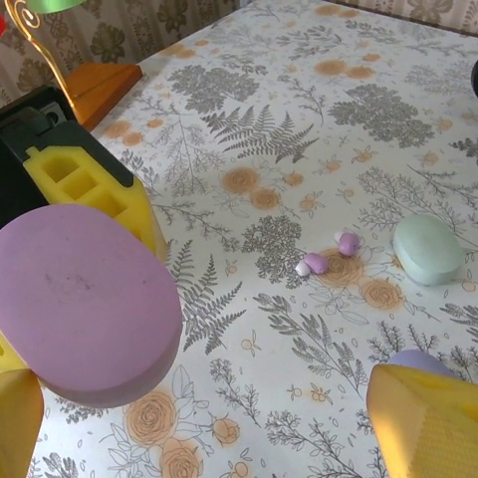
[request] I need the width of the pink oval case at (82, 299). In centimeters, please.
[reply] That'd be about 3.9 centimeters.
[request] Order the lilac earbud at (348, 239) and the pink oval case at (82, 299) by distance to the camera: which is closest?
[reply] The pink oval case sits closer.
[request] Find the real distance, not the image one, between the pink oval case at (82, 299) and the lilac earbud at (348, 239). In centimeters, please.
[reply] Somewhere around 28.6 centimeters.
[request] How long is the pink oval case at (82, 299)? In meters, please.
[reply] Around 0.058 meters, longest side.
